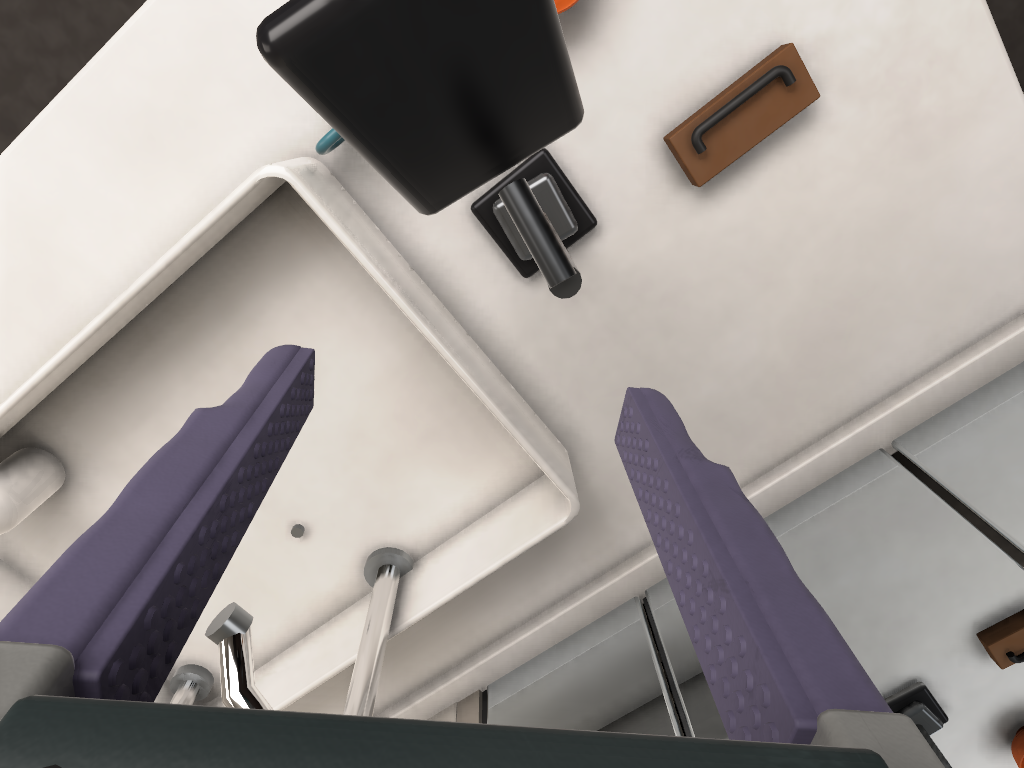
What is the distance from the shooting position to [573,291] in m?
0.406

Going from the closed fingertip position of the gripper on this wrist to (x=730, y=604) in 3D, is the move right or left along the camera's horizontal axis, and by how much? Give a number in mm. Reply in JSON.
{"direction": "right", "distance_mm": 44}

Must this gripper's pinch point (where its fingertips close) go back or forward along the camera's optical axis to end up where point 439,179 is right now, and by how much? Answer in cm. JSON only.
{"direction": "forward", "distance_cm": 20.1}

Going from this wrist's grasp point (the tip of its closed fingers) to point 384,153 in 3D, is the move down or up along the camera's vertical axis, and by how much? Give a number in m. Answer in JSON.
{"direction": "up", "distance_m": 0.122}

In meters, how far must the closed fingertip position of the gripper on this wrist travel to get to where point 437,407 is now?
0.602

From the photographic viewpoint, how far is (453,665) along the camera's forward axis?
925 mm

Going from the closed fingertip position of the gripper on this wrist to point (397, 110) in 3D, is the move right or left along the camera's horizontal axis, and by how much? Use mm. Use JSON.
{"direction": "left", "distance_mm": 44}

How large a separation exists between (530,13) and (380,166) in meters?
0.106

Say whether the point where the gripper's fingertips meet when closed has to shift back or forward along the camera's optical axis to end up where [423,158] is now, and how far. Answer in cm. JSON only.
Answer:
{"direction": "forward", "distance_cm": 17.7}

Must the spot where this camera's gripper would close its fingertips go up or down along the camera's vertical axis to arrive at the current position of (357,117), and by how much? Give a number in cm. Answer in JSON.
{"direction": "up", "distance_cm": 12.7}

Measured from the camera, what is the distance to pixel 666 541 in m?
0.126

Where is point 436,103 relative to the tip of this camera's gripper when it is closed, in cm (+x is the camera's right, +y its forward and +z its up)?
(-2.6, 14.3, 14.0)

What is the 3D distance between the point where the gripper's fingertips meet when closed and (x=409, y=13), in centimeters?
17.9

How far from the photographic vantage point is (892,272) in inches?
28.26

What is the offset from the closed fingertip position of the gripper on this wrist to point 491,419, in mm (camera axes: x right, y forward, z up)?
(-14, 605, -40)

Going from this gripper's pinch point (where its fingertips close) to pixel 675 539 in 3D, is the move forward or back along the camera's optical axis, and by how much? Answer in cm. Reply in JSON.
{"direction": "back", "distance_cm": 4.5}

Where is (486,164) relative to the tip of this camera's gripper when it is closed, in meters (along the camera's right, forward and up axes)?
(-0.004, 0.208, 0.133)

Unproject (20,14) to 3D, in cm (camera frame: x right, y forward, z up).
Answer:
(-103.8, 134.4, 78.0)

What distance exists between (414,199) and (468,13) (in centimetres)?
12.4

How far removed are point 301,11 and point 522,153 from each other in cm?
16.3
